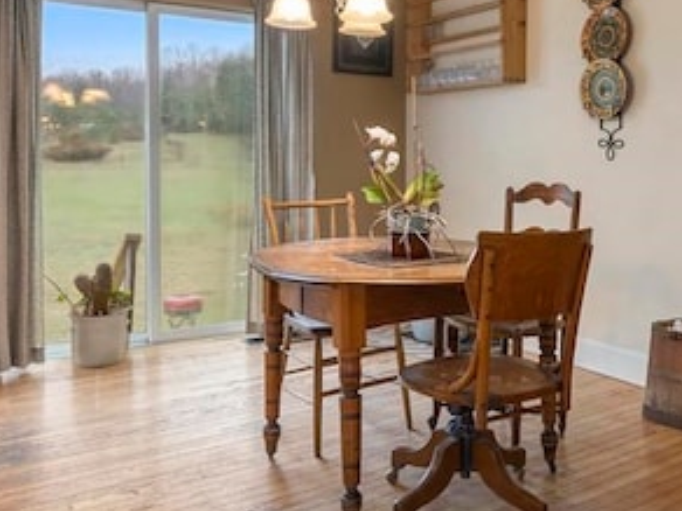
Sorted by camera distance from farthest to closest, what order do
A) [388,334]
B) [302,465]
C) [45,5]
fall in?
[388,334]
[45,5]
[302,465]

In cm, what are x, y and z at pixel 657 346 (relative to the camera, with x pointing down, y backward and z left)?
(38, -302, -133)

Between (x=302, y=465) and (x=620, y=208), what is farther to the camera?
(x=620, y=208)

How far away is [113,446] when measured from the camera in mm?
3011

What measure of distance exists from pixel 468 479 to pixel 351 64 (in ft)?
9.61

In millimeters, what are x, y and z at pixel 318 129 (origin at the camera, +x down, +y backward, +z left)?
(-816, -4700, 130)

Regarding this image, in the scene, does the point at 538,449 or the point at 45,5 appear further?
the point at 45,5

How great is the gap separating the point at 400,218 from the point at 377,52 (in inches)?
102

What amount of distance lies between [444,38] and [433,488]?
10.1 ft

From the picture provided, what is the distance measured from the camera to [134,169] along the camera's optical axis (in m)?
4.32

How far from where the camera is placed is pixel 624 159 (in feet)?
11.3

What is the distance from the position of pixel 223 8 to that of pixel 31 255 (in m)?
1.72

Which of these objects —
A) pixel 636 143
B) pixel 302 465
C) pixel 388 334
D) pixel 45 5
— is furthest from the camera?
pixel 388 334

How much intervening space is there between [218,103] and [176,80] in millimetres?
274

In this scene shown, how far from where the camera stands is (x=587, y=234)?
80.1 inches

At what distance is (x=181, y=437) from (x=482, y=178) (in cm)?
228

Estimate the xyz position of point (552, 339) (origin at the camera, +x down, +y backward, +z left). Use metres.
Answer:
(0.29, -2.59, -0.75)

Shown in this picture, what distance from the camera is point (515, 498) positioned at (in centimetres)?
220

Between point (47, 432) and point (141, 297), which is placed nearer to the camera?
point (47, 432)

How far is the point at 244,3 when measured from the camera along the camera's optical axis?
4.37 m

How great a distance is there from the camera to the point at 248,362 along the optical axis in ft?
13.3

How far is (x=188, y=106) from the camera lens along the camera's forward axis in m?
4.39

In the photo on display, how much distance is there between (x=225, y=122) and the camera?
14.7 ft
